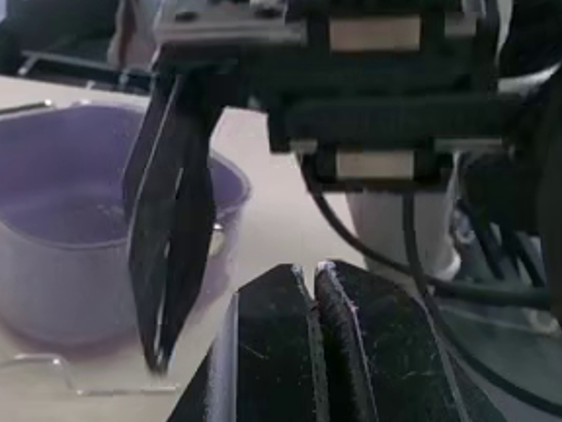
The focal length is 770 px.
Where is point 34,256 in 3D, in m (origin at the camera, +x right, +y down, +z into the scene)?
(-0.116, 0.022, 0.353)

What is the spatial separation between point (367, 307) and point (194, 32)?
0.108 metres

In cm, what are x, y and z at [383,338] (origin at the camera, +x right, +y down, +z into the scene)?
(0.9, 1.2, 7.1)

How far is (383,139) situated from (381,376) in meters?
0.109

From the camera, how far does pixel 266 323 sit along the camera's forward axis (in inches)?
2.96

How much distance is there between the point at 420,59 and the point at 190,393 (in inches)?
4.33

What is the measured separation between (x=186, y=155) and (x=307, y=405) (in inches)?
3.99

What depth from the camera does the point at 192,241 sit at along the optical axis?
16.3 cm

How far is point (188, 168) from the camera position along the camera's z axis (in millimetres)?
160

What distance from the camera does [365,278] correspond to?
82 mm

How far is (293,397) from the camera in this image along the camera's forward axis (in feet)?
0.214

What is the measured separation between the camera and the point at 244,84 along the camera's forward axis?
169mm

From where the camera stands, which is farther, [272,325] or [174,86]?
[174,86]

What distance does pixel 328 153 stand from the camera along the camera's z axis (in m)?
0.174

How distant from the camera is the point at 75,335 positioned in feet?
1.257

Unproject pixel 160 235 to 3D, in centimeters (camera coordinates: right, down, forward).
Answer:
(-2.4, 0.5, 14.9)

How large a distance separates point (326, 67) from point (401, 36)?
0.017 meters

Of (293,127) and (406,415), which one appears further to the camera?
(293,127)

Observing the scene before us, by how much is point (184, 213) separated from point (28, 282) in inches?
9.14

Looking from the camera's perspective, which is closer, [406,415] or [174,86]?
[406,415]

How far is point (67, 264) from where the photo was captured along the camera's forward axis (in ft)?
1.167
